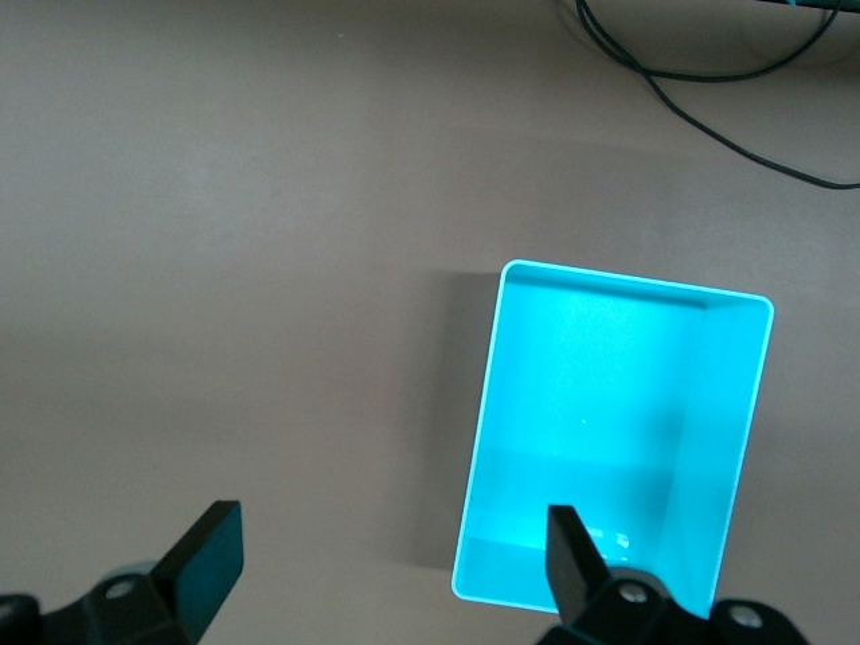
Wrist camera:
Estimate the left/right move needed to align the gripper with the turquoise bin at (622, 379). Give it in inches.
I'd say 8.4 in to the right.
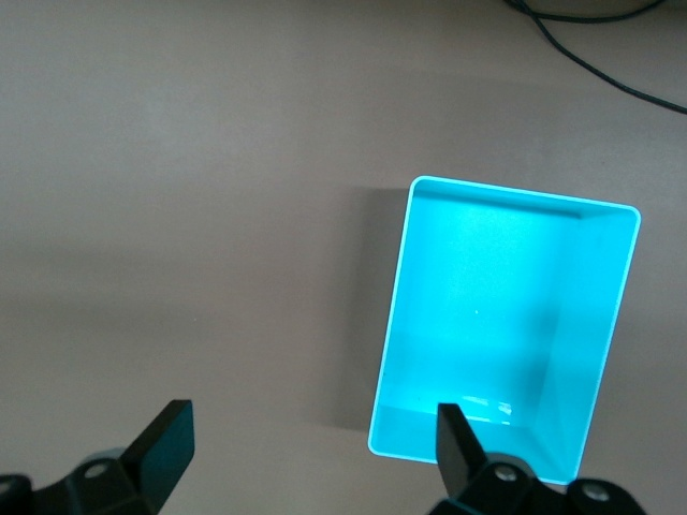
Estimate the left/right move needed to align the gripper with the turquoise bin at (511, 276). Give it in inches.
I'd say 8.8 in to the right.
